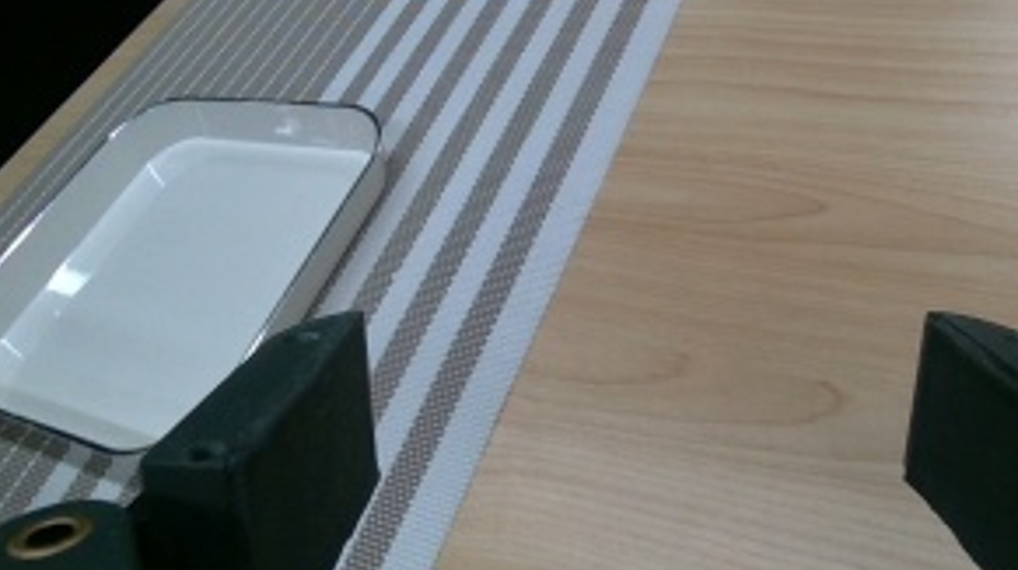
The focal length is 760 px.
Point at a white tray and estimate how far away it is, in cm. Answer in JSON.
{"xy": [169, 264], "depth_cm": 29.9}
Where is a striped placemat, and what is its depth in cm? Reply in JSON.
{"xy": [491, 43], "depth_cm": 32.6}
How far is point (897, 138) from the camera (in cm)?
23.7
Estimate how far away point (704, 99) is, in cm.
27.1
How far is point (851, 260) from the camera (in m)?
0.216
